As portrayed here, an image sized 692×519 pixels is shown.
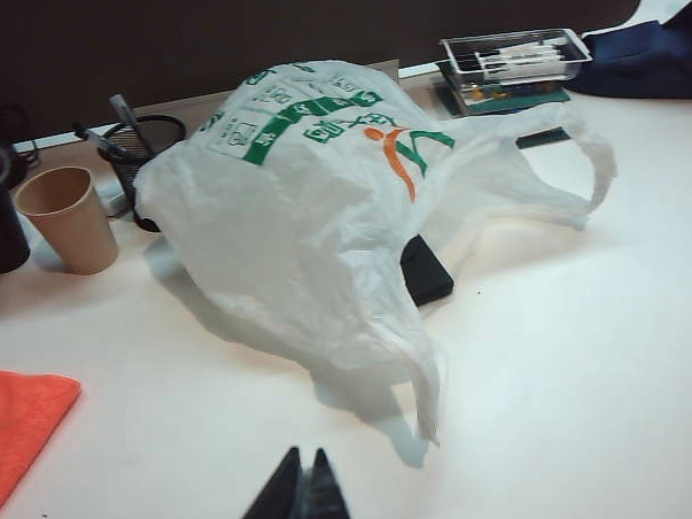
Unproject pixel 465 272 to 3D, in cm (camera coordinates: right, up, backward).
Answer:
(12.1, -1.3, -52.5)

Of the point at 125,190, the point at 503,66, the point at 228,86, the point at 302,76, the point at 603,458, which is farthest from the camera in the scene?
the point at 228,86

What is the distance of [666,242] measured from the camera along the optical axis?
532 mm

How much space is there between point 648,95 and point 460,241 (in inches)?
15.73

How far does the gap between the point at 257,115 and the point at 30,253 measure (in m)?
0.337

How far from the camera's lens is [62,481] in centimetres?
40.7

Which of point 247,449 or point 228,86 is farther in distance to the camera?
point 228,86

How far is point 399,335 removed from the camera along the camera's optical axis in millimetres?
342

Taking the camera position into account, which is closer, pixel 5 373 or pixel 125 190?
pixel 5 373

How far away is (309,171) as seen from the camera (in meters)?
0.400

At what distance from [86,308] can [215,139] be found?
0.749 feet

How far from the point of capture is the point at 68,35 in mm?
631

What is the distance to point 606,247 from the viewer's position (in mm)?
535

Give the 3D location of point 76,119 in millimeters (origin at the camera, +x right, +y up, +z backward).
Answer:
(-362, 187, -711)

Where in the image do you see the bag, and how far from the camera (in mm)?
(312, 201), 398 mm

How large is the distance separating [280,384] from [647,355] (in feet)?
1.037

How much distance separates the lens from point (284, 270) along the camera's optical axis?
1.400 ft

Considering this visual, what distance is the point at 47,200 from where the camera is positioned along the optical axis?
540 millimetres
